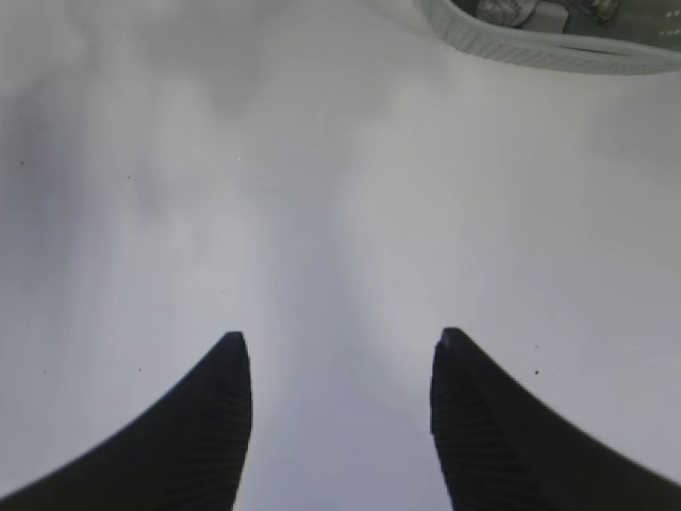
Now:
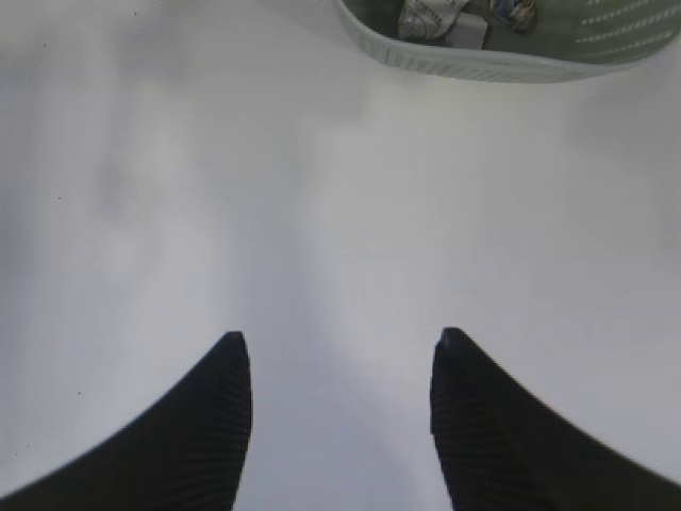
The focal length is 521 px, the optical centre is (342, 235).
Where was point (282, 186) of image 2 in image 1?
[347, 173]
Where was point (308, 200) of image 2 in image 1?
[372, 188]
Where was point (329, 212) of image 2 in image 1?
[393, 201]
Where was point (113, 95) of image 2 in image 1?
[185, 76]
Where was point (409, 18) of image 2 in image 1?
[488, 5]
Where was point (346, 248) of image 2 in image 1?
[408, 238]
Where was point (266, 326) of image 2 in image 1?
[324, 312]
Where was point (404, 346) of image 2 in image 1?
hidden
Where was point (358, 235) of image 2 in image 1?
[421, 225]
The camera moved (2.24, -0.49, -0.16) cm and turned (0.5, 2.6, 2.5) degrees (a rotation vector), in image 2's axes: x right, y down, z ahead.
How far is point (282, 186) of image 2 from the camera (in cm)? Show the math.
Same point in image 1: (347, 173)
Lens distortion: small
With the camera's turn undone = (347, 173) rotated by (-0.5, -2.6, -2.5) degrees = (321, 178)
Disparity in x = 321 - 282 = 39 px
Pixels from centre = 321 - 342 = -21 px
Depth = (focal length * move right - pixels from centre * move ahead) / disparity = (521 * 2.24 - (-21) * (-0.16)) / 39 = (1167.04 - 3.36) / 39 = 1163.68 / 39 = 29.8 cm
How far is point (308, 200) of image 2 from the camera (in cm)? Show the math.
Same point in image 1: (372, 188)
Lens distortion: small
With the camera's turn undone = (372, 188) rotated by (-0.5, -2.6, -2.5) degrees = (346, 192)
Disparity in x = 346 - 308 = 38 px
Pixels from centre = 346 - 342 = 4 px
Depth = (focal length * move right - pixels from centre * move ahead) / disparity = (521 * 2.24 - 4 * (-0.16)) / 38 = (1167.04 - (-0.64)) / 38 = 1167.68 / 38 = 30.7 cm
